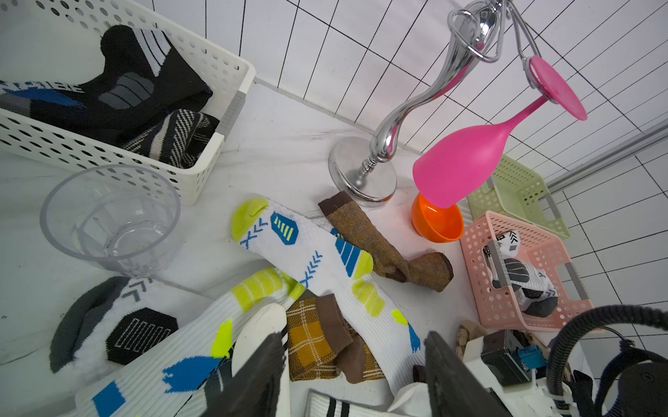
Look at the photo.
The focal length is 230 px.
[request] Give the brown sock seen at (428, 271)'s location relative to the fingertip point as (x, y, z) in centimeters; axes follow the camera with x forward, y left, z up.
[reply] [30.6, -14.1, -4.9]
